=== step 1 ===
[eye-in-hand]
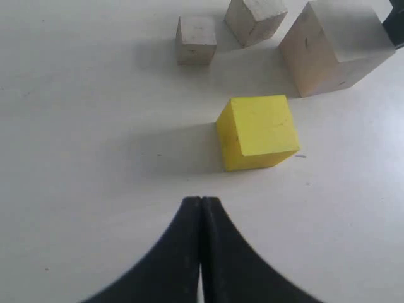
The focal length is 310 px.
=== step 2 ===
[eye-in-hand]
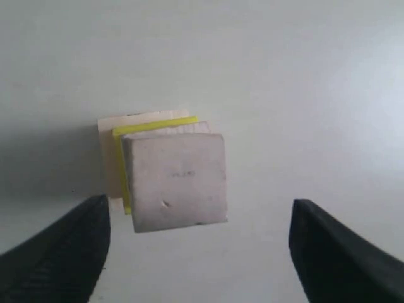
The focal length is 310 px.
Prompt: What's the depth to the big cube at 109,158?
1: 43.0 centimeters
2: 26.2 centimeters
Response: 2

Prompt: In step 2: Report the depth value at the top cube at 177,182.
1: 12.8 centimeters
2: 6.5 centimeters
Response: 1

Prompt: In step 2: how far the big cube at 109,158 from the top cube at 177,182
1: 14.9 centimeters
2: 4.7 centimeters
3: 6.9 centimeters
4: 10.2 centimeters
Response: 1

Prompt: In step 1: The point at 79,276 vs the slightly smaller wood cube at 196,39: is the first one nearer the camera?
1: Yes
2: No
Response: 1

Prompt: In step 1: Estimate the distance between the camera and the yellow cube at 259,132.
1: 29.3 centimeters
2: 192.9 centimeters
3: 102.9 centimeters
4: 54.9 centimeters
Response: 1

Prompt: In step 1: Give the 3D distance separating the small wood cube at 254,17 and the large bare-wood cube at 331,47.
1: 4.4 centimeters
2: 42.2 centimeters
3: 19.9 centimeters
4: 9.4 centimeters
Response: 4

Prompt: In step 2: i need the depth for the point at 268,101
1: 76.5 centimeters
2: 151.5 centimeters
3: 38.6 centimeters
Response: 3

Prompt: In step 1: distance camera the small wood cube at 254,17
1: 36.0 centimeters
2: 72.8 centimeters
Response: 1

